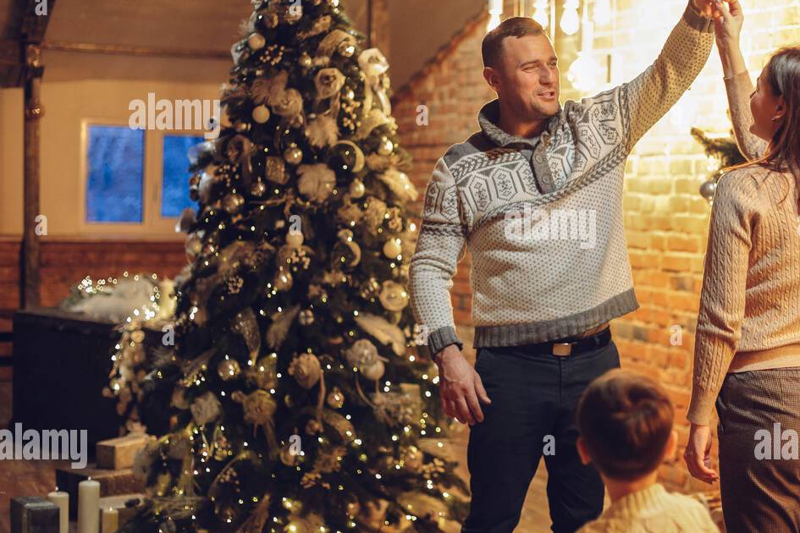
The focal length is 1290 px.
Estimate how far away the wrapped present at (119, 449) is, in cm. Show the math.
Edge pixels: (95, 453), (149, 439)
Physical size ≈ 25.9 cm
Size in the image = √((149 - 95)² + (453 - 439)²) = 56 px
Distance from the camera = focal length · physical size / size in the image = 1290 · 25.9 / 56 = 596.6 cm
